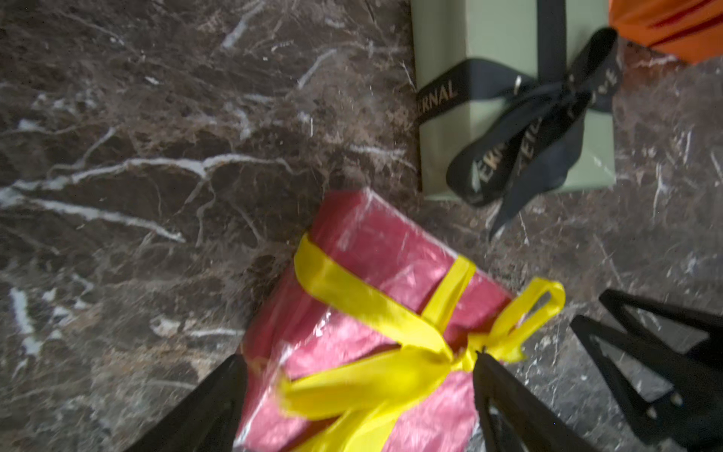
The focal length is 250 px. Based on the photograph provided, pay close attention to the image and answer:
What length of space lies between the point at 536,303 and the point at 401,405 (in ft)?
0.353

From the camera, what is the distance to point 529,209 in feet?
0.837

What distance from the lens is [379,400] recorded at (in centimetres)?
12.8

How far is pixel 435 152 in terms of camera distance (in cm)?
18.9

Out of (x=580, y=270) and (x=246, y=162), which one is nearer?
(x=246, y=162)

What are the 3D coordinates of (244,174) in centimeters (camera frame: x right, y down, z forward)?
(-8.1, -3.4, 18.0)

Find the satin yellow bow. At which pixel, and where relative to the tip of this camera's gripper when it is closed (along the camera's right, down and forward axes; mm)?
[371,379], offset (7, 23, 35)

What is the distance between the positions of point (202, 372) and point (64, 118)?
172 mm

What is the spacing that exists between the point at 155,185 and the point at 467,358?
0.713ft

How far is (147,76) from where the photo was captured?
16.2cm

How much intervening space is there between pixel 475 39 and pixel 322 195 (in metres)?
0.136

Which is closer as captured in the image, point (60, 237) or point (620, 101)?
point (60, 237)

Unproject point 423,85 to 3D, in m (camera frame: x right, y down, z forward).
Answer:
(0.051, -0.102, 0.196)

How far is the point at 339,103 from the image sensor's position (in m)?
0.197

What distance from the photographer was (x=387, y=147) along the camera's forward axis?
0.689ft

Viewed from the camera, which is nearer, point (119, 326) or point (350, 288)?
point (350, 288)

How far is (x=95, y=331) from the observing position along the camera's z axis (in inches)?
6.27

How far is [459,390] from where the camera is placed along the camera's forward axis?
0.157 meters
